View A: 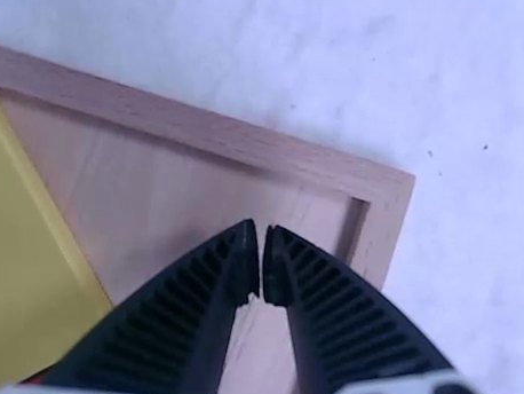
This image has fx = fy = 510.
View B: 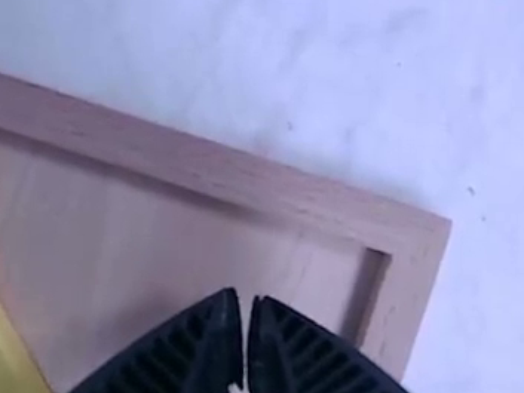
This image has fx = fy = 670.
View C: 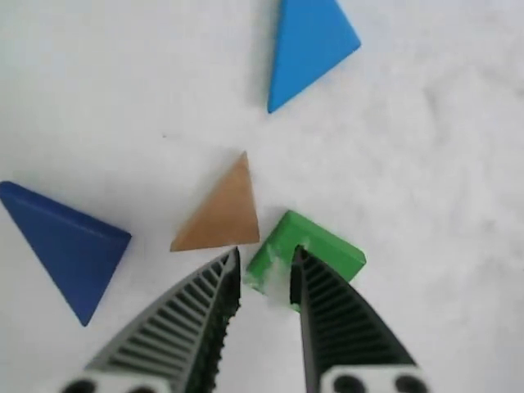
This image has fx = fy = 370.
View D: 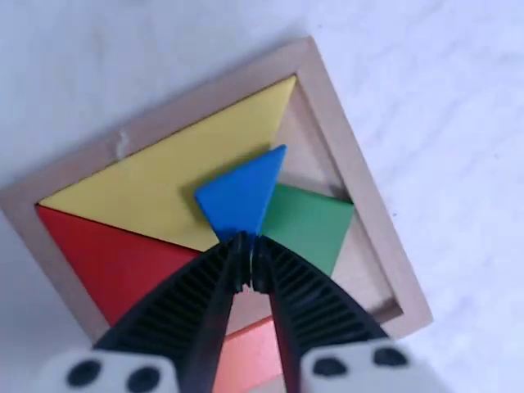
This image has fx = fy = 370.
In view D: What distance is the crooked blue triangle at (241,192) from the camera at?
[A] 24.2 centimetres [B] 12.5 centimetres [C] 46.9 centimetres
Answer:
B
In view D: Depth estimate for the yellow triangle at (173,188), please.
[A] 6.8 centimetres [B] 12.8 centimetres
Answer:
B
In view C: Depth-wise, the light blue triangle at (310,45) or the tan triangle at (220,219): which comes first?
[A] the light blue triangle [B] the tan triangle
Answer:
A
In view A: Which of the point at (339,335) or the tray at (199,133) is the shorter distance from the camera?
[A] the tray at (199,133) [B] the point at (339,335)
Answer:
B
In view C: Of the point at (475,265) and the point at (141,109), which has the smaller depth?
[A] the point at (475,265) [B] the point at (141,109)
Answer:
B
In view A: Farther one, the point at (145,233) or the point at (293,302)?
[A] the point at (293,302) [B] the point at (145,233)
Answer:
B
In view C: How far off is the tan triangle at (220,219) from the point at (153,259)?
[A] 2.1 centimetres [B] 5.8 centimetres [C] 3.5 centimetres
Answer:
C
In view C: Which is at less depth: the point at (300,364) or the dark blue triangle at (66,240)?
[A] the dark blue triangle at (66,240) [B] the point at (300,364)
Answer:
A
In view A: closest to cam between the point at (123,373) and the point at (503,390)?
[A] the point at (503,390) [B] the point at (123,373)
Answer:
B
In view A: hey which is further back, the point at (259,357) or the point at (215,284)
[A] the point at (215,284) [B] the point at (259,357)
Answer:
B
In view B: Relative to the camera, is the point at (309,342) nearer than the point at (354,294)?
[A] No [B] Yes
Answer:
B
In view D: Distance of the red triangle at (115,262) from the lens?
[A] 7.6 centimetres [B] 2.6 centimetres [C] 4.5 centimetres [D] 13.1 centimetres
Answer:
D
